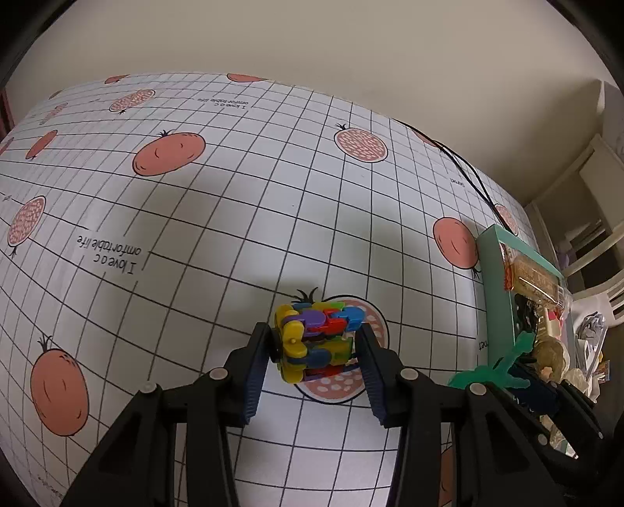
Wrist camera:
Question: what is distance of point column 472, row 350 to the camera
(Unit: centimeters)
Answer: 16 centimeters.

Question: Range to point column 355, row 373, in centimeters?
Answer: 13 centimeters.

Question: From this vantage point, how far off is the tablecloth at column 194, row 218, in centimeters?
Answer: 15 centimeters.

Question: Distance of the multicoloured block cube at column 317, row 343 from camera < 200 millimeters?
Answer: Yep.

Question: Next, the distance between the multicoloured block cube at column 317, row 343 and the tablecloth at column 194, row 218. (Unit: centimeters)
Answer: 12 centimeters.

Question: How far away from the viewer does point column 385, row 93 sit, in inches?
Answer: 12 inches.

